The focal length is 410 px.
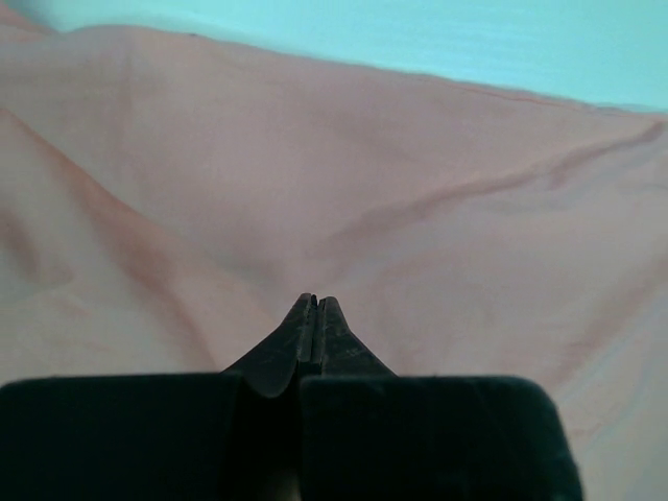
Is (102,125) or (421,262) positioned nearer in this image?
(102,125)

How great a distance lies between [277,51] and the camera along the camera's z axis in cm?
17.5

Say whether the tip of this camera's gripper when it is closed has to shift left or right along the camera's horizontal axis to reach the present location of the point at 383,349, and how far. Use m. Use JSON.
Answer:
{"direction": "right", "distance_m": 0.030}

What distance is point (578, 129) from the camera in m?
0.202

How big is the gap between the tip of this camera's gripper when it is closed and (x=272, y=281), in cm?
5.4

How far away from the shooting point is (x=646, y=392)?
0.244 m

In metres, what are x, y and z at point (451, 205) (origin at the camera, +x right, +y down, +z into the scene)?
(0.056, -0.025, 0.201)

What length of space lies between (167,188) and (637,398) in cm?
28.9

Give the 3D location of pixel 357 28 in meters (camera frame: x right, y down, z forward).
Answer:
(0.009, -0.100, 0.177)

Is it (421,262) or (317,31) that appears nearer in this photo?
(317,31)

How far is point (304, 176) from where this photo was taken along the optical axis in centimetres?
18.8

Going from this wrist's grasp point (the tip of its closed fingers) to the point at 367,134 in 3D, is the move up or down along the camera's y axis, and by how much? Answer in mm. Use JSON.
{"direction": "up", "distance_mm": 73}

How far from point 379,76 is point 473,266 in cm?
10.4

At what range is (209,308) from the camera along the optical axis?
19.5 centimetres

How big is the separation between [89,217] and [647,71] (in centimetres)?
27.5

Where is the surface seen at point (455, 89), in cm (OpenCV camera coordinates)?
(5.5, -7.8, 18.9)

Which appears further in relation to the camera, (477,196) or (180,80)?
(477,196)

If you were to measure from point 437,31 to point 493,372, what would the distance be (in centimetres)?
17.6

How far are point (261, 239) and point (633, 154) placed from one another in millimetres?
195

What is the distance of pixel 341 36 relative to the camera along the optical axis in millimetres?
177

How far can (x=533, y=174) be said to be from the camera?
0.204 meters

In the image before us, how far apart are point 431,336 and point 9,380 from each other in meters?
0.206

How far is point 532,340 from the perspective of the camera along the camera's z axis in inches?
8.87

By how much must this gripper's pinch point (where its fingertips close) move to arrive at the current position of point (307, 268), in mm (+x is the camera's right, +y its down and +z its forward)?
(-8, -10, 49)

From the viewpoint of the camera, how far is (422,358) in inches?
8.58
